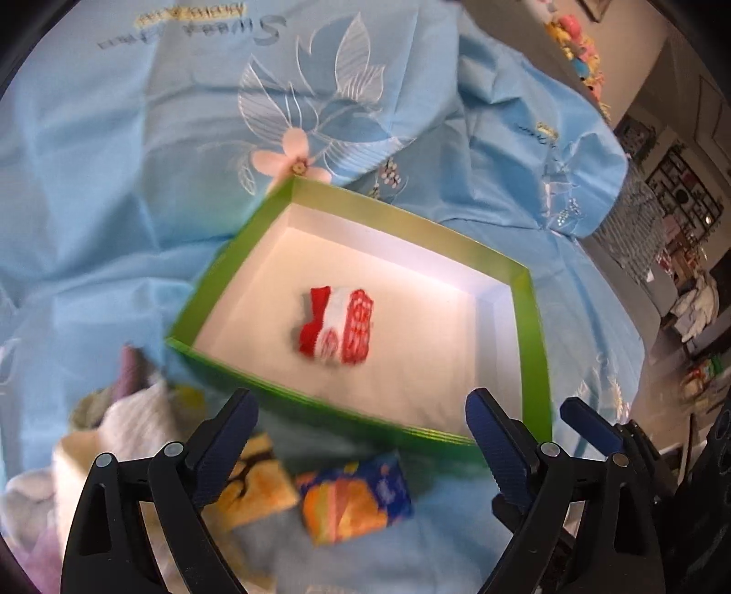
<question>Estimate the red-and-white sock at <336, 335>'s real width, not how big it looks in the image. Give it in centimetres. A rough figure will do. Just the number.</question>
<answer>5</answer>
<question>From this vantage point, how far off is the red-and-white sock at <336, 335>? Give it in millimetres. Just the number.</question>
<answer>203</answer>
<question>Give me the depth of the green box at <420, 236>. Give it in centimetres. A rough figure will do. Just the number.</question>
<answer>27</answer>
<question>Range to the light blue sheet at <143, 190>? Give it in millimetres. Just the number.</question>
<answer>165</answer>
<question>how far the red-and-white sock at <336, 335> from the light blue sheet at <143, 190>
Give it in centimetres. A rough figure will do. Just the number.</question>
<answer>20</answer>
